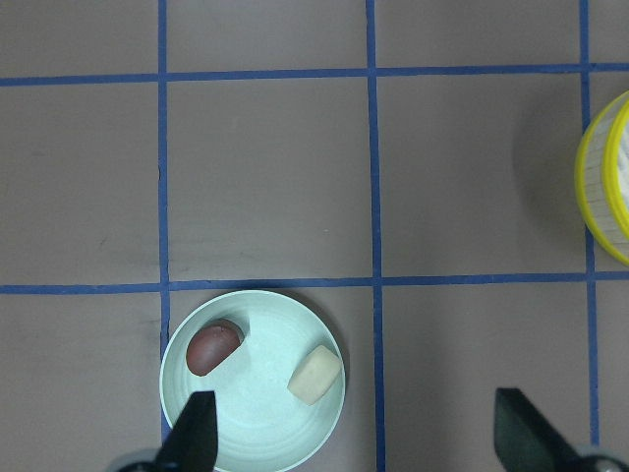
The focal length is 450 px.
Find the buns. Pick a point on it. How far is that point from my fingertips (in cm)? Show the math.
Where the fingertips would meet: pixel (352, 400), depth ≈ 16.0 cm
Buns: pixel (213, 346), depth ≈ 47.5 cm
Ahead = object depth − fingertip depth = 47.5 − 16.0 = 31.5 cm
Right of the fingertips ≈ -12.1 cm
Down from the fingertips ≈ 5.8 cm
Straight-line distance = √(ahead² + right² + down²) = √(31.5² + (-12.1)² + 5.8²) = 34.2 cm
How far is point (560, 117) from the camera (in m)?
0.520
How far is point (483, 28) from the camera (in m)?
0.524
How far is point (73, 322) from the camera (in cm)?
51.8
